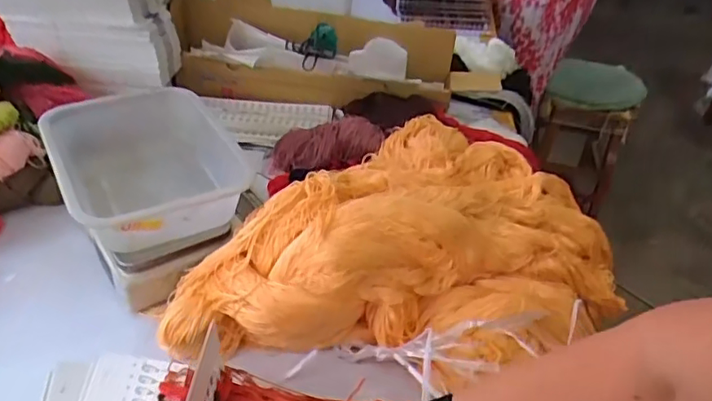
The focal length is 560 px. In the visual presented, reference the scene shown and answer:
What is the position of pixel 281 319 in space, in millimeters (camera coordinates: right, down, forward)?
(-76, 122, 573)

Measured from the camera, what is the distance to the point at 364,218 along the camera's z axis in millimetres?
577

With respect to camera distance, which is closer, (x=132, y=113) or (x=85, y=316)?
(x=85, y=316)

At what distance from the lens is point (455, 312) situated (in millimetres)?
624

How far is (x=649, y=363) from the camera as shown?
12.67 inches

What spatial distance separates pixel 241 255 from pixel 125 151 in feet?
0.93

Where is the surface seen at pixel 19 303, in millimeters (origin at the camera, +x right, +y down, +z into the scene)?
(-398, 122, 664)

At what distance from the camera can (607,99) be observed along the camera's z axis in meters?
2.08

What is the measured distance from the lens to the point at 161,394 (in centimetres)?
49.1

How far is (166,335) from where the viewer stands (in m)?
0.59

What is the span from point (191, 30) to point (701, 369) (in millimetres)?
1070

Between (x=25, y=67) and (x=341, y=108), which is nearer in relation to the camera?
(x=25, y=67)

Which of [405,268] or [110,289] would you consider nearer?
[405,268]

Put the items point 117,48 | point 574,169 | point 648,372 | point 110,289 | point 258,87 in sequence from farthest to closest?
point 574,169 > point 258,87 > point 117,48 > point 110,289 > point 648,372

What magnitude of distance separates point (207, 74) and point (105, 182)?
386 mm

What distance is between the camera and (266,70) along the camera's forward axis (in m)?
1.02

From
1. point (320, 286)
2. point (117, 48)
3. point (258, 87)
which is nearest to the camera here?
point (320, 286)

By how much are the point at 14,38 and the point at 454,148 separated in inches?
30.38

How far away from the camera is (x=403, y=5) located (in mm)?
1870

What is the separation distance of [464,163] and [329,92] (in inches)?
13.15

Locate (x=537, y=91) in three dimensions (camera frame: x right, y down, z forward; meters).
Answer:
(0.654, -0.392, 2.026)

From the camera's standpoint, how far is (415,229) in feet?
1.95

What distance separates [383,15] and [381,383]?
5.540 feet
